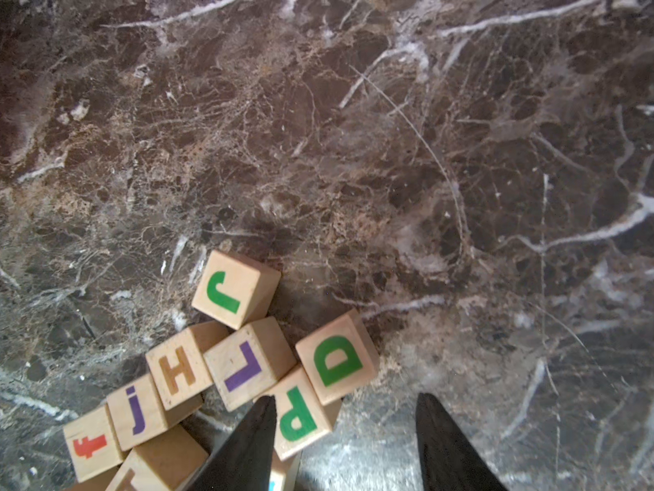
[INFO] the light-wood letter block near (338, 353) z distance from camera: 12.7 centimetres.
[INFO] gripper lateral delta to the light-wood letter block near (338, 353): 0.2 centimetres to the left.
